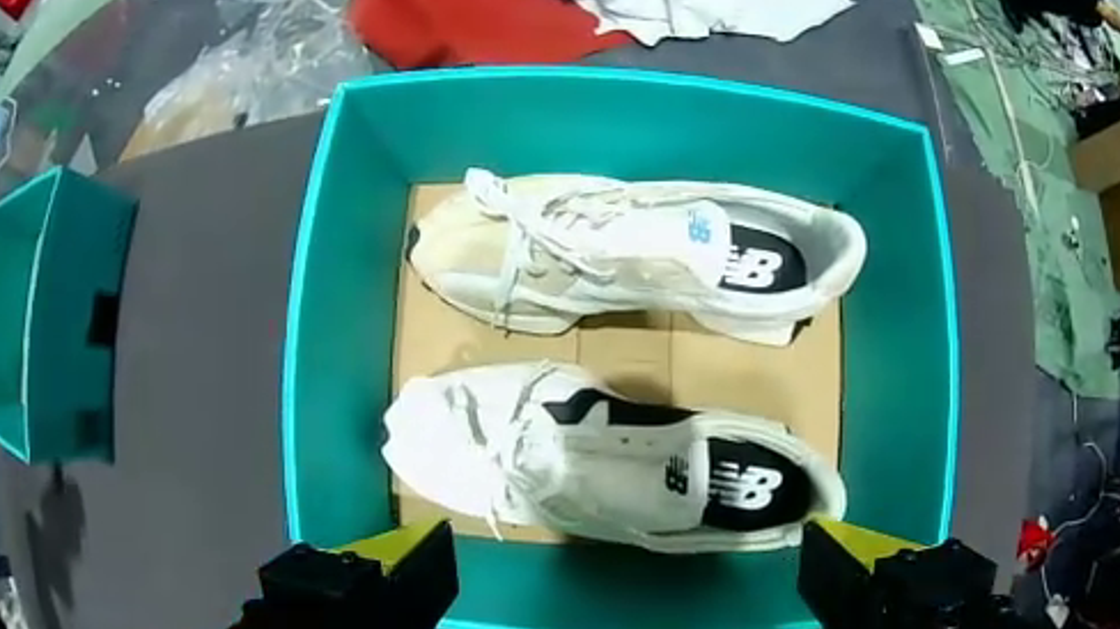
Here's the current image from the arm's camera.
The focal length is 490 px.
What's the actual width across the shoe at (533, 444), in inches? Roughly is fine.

Around 3 in

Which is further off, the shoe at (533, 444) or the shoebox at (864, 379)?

The shoebox

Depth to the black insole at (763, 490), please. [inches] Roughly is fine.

Around 10 in

